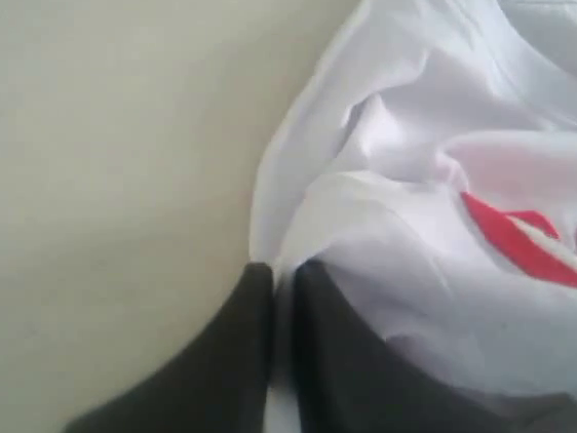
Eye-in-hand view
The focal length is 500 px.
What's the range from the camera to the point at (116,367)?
The point at (116,367) appears at a camera distance of 0.188 m.
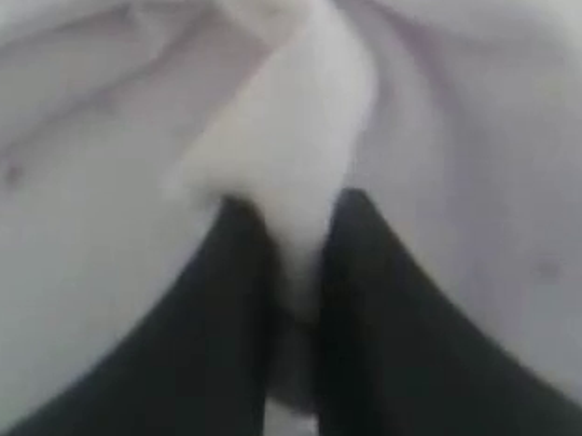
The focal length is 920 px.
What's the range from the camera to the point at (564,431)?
The point at (564,431) appears at a camera distance of 0.075 m.
